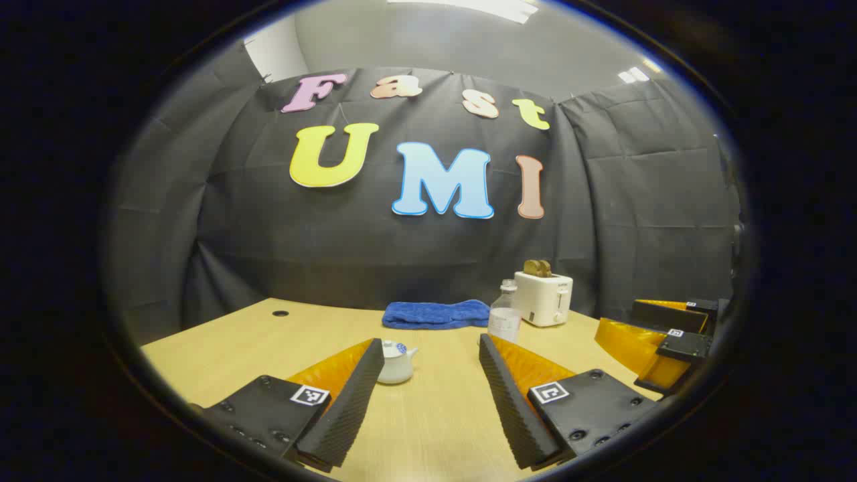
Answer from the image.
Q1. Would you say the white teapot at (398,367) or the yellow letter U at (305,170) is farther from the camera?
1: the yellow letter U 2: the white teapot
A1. 1

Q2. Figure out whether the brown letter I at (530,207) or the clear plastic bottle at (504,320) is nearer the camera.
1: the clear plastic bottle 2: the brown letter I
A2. 1

